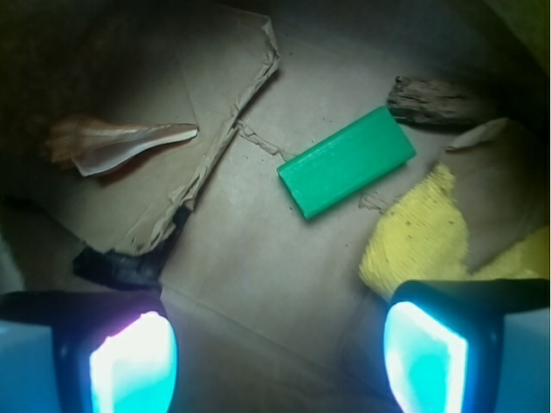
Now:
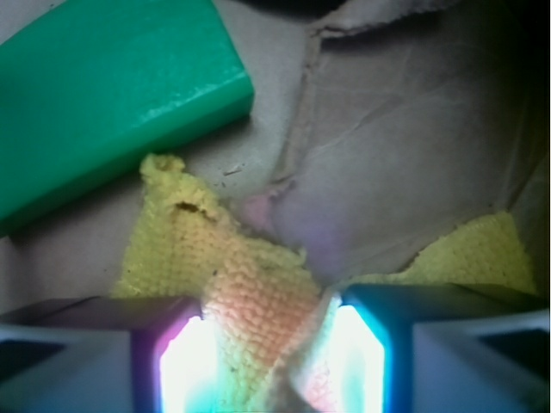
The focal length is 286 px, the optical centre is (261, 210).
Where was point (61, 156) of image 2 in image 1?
[351, 184]
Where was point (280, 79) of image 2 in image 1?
[423, 158]
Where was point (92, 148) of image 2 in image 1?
[362, 183]
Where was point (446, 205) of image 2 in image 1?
[495, 217]
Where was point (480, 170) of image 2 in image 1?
[513, 203]
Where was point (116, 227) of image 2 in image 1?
[350, 213]
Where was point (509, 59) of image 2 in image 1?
[530, 154]
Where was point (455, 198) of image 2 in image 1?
[500, 214]
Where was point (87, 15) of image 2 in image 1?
[362, 137]
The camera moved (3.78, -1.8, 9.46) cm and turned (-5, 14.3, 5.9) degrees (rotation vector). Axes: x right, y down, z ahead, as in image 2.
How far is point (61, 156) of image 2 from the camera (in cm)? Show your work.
In image 1: (351, 184)
Lens distortion: too large to triangulate
Estimated depth ≈ 4.3 cm
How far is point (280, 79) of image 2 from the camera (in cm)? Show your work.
In image 1: (423, 158)
Lens distortion: small
Without the rotation = (423, 158) rotated by (5, -14.3, -5.9) degrees = (335, 126)
Parallax in x = 335 − 280 = 55 px
Pixels from centre = 335 − 261 = 74 px
Depth = (focal length × move right − pixels from centre × move ahead) / parallax = (286 × 3.78 − 74 × 9.46) / 55 = (1081.08 − 700.04) / 55 = 381.04 / 55 = 6.9 cm
